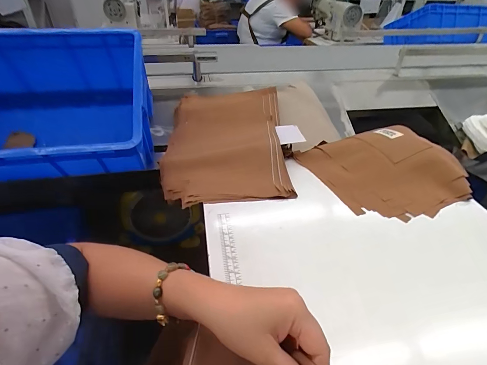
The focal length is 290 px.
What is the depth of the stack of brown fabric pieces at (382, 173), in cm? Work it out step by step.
Edges: (294, 155), (471, 196)
Physical size ≈ 39.6 cm
Apparent size = sqrt((471 - 294)^2 + (196 - 155)^2) = 182 px
Distance = focal length * physical size / apparent size = 290 * 39.6 / 182 = 63.1 cm
